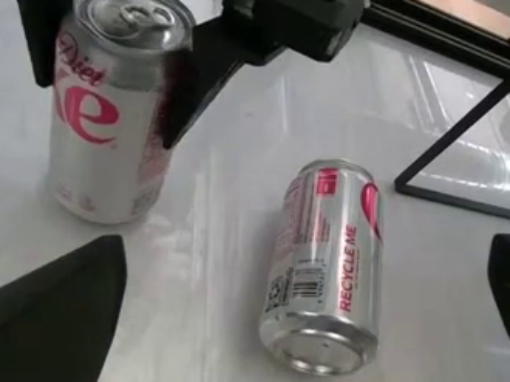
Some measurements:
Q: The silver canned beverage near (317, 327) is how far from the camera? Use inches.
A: The depth of the silver canned beverage near (317, 327) is 10 in.
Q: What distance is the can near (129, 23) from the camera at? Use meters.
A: The can near (129, 23) appears at a camera distance of 0.21 m.
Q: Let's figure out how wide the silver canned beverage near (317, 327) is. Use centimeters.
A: The true width of the silver canned beverage near (317, 327) is 6 cm.
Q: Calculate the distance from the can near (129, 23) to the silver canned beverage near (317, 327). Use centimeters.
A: A string stretched from the can near (129, 23) to the silver canned beverage near (317, 327) would measure 17 cm.
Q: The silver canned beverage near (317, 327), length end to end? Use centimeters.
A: The real-world length of the silver canned beverage near (317, 327) comes to approximately 13 cm.
